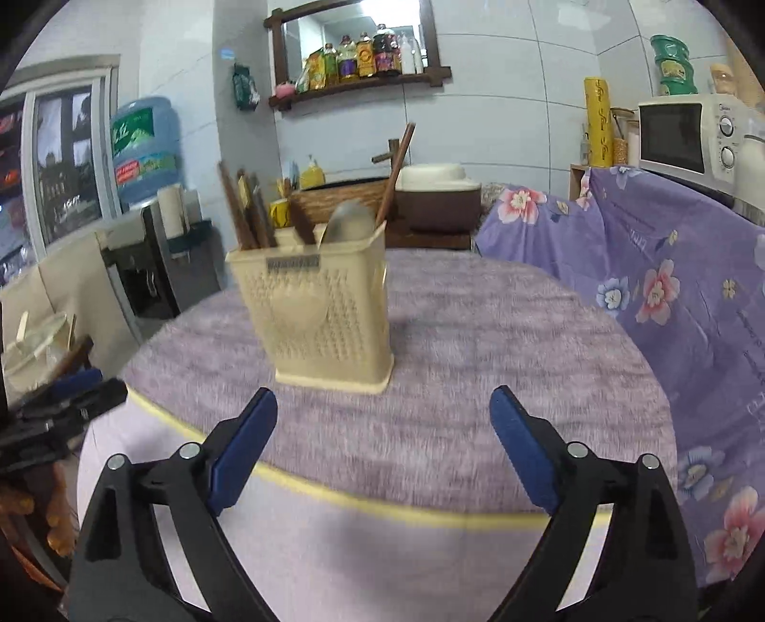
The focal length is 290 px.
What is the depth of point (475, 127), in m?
0.962
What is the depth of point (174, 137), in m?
0.748
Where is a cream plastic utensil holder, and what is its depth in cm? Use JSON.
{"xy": [315, 311], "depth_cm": 24.9}
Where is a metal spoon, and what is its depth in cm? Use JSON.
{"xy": [346, 222], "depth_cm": 21.0}
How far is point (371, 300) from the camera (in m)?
0.239
